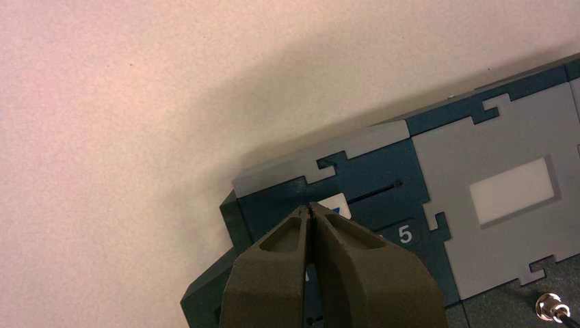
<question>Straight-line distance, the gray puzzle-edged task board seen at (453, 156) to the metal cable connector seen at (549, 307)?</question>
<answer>They're about 4.2 in apart.</answer>
